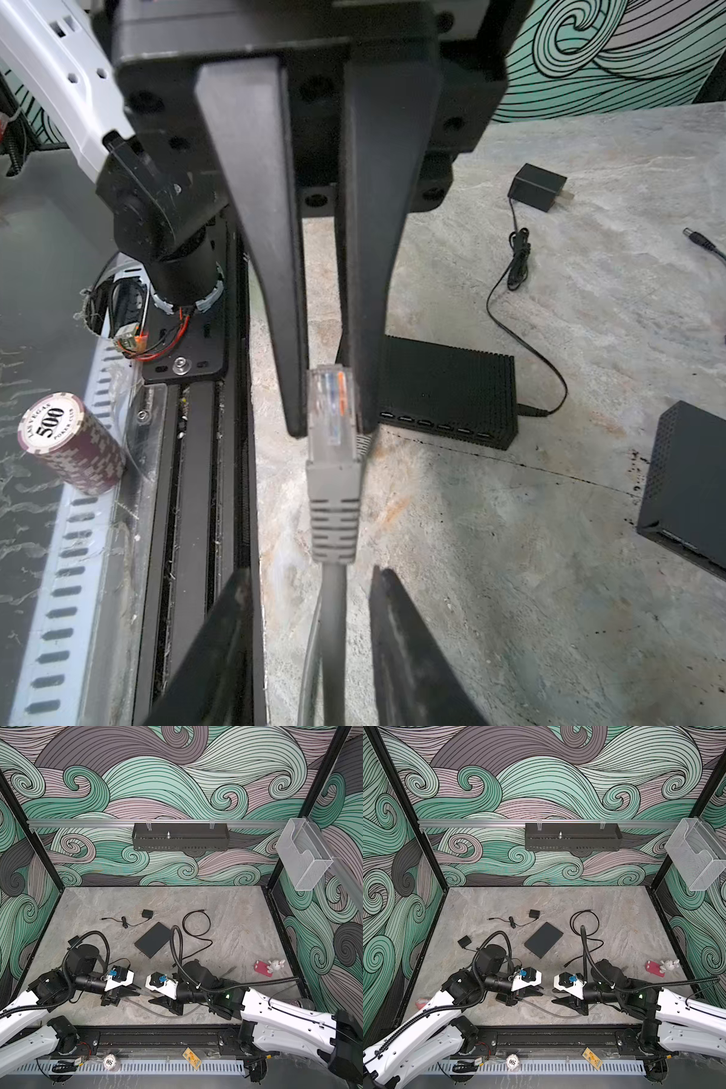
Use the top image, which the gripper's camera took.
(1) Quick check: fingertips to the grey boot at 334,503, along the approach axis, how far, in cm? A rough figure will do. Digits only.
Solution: 1
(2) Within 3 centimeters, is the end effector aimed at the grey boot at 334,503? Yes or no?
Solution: yes
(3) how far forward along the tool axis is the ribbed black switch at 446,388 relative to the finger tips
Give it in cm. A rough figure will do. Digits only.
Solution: 21
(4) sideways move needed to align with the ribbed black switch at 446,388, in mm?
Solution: right 108
